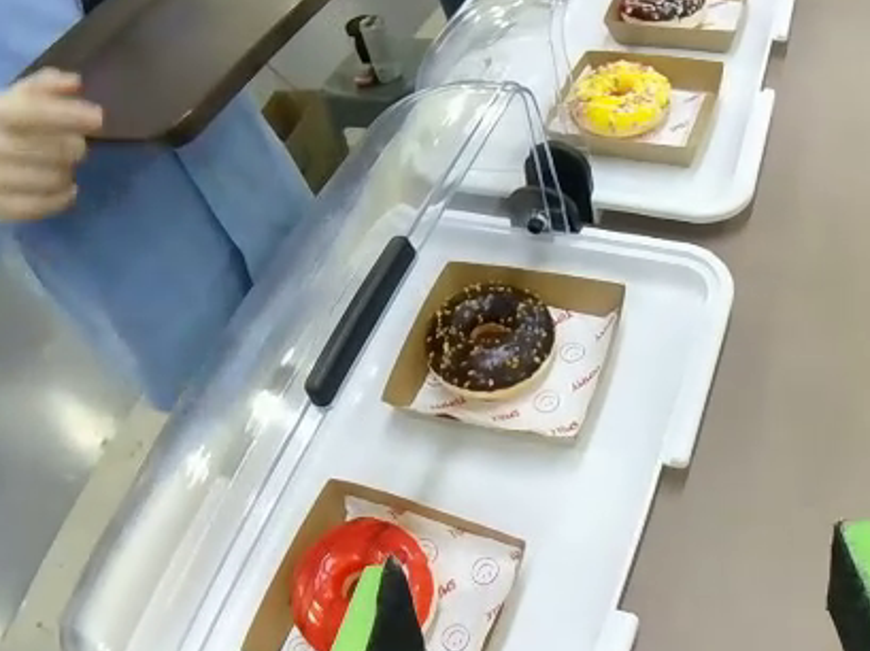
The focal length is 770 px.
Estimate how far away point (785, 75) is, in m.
0.726
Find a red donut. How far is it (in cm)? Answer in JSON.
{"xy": [328, 571], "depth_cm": 43.7}
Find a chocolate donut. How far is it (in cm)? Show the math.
Location: (490, 341)
Edge pixels: (426, 341), (554, 341)
Size in pixels = 554 − 426 = 128 px
True size ≈ 9.0 cm
Depth = focal length × true size ÷ size in pixels = 770 × 9.0 ÷ 128 = 54.1 cm
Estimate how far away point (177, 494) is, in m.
0.324
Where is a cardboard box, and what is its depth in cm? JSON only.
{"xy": [711, 35], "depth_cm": 73.3}
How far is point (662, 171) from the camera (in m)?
0.651
